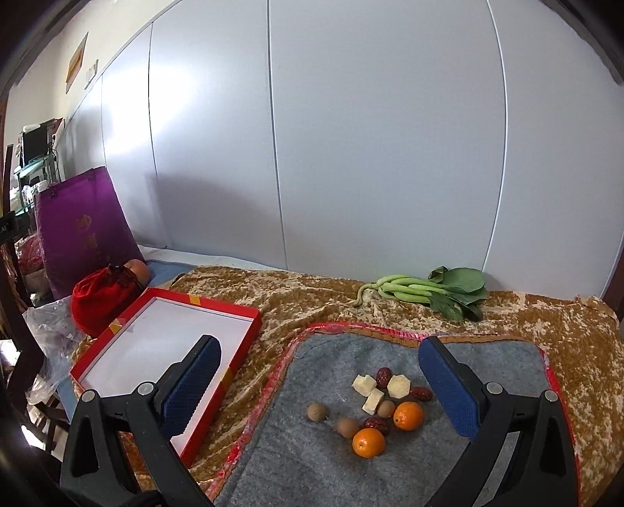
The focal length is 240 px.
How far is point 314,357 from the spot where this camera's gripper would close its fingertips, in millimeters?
191

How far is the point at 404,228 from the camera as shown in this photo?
1.262ft

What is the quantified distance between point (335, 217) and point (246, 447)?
1.230 ft

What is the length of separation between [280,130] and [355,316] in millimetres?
339

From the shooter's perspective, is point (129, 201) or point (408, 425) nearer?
point (408, 425)

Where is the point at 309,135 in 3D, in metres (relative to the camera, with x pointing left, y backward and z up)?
(0.016, -0.356, 0.220)

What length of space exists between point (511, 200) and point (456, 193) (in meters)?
0.104

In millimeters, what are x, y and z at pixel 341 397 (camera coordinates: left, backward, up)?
(-28, -261, -158)

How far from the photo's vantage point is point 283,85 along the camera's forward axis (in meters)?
0.318

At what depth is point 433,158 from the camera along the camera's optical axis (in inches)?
12.17

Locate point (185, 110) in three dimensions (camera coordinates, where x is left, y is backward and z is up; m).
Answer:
(0.299, -0.393, 0.354)

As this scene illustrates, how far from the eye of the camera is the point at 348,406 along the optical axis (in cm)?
25.2

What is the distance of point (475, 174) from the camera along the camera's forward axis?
0.966 feet

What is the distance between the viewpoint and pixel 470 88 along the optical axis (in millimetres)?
226

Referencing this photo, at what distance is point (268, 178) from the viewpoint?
0.421 metres

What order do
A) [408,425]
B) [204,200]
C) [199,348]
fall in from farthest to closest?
[204,200]
[408,425]
[199,348]

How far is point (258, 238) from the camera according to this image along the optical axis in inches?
19.68

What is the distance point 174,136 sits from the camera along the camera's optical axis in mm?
436

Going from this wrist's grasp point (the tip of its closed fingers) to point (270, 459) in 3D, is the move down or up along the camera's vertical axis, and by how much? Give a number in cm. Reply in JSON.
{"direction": "down", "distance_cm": 16.1}

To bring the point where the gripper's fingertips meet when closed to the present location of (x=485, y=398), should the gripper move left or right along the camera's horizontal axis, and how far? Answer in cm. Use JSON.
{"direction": "right", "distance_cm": 5.4}

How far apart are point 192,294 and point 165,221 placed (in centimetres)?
31.6

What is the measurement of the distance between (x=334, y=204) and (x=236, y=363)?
0.979 feet

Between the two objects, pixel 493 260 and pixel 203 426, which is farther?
pixel 493 260

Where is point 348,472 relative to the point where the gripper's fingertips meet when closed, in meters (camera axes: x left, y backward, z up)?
(-0.029, -0.044, -0.169)

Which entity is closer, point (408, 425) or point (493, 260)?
point (408, 425)

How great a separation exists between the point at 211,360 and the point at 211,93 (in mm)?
508

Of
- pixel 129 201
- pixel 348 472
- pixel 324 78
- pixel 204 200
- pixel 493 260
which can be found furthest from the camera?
pixel 129 201
